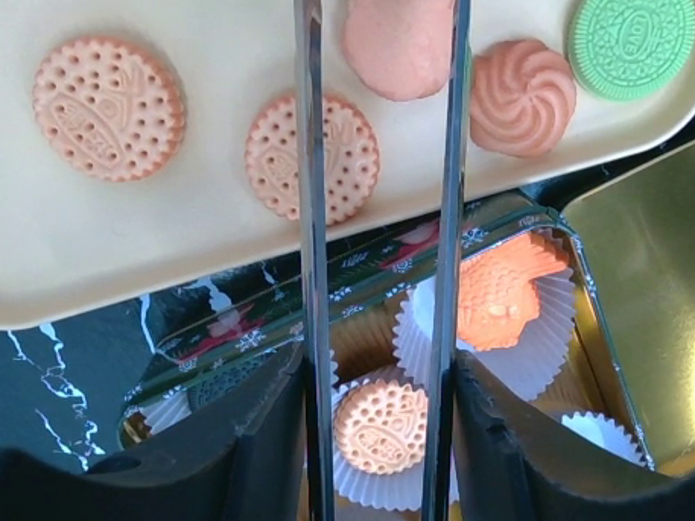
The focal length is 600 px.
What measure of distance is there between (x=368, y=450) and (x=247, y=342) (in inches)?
3.07

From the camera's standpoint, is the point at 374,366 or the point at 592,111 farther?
the point at 374,366

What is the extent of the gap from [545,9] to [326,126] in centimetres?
8.8

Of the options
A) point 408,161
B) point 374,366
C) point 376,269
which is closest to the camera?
point 376,269

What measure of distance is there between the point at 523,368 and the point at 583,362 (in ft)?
0.12

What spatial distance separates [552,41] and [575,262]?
8.2cm

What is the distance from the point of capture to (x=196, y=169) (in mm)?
225

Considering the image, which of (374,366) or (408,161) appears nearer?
(408,161)

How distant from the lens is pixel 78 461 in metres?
0.27

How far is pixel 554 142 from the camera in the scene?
0.706 feet

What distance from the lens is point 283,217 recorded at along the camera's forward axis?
8.73 inches

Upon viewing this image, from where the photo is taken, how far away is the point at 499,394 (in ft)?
0.35

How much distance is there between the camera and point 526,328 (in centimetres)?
22.7

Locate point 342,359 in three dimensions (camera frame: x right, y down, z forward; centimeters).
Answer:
(-0.2, 4.1, 24.7)

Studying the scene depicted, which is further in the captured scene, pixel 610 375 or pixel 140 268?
pixel 140 268

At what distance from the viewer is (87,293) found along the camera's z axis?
0.24m

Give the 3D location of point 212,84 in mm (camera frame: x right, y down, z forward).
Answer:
(-47, -62, 215)

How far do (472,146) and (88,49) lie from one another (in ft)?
0.45

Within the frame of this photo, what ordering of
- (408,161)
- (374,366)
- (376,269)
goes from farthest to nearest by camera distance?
1. (374,366)
2. (408,161)
3. (376,269)

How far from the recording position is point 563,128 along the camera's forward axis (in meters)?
0.21

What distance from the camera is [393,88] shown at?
0.20 metres

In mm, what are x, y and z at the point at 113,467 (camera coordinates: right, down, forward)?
(-28, 25, 72)

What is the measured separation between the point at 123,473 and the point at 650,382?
0.845 ft
